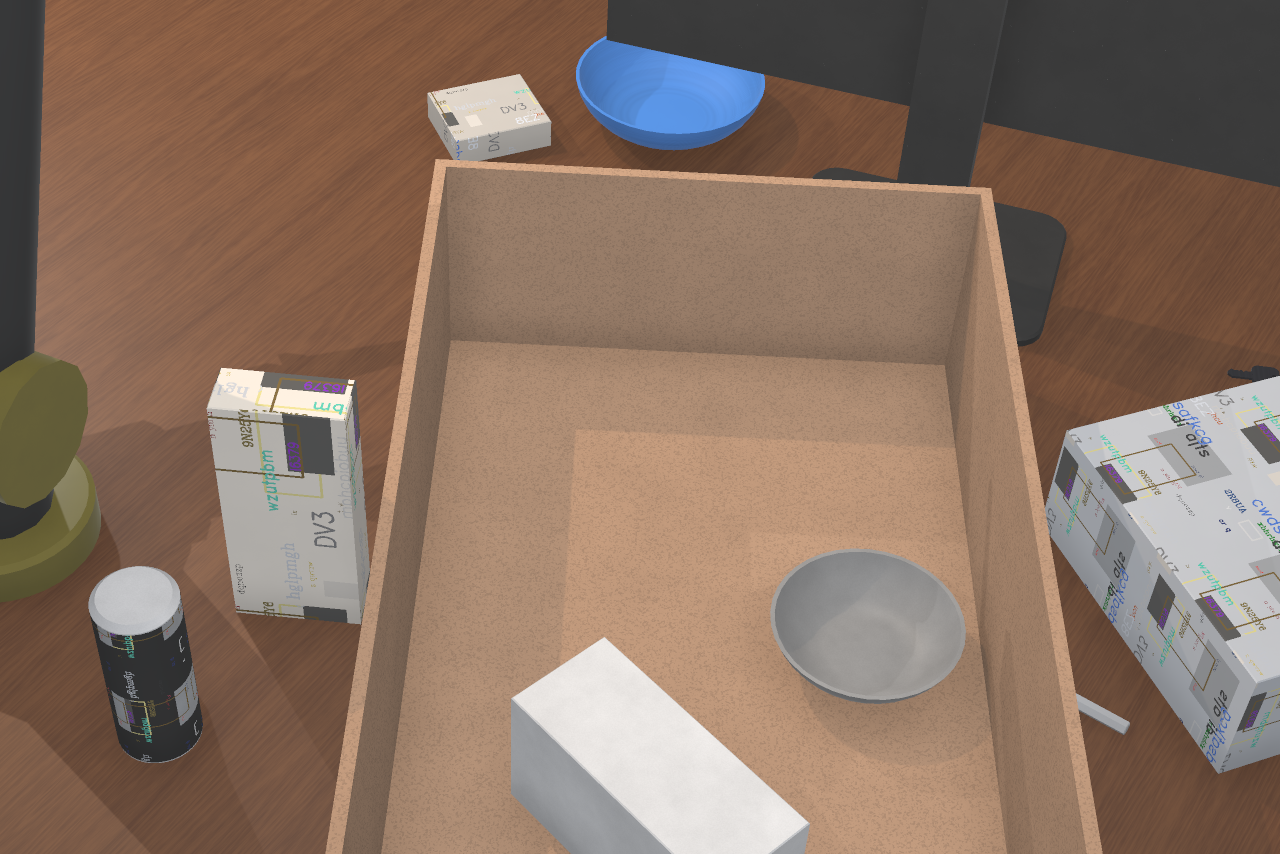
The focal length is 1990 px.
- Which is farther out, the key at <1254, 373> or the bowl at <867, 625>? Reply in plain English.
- Comparing how far the key at <1254, 373> and the bowl at <867, 625> are from the camera, the farther is the key.
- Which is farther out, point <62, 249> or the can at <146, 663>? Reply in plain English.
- Comparing how far point <62, 249> and the can at <146, 663> are from the camera, the farther is point <62, 249>.
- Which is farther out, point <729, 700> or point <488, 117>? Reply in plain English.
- Comparing how far point <729, 700> and point <488, 117> are from the camera, the farther is point <488, 117>.
